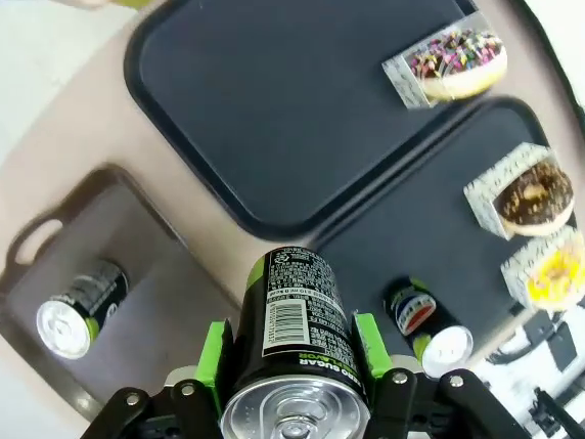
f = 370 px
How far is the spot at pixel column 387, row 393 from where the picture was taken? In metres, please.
Looking through the camera, the spot at pixel column 387, row 393 is about 0.106 metres away.
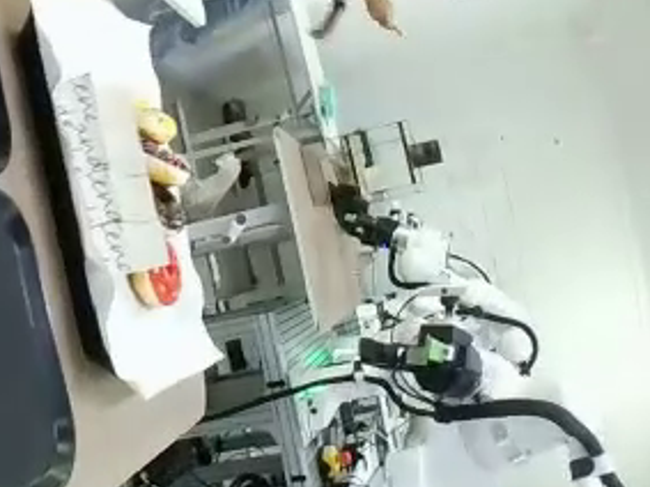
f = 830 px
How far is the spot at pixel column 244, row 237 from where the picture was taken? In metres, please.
Looking through the camera, the spot at pixel column 244, row 237 is about 2.600 metres away.
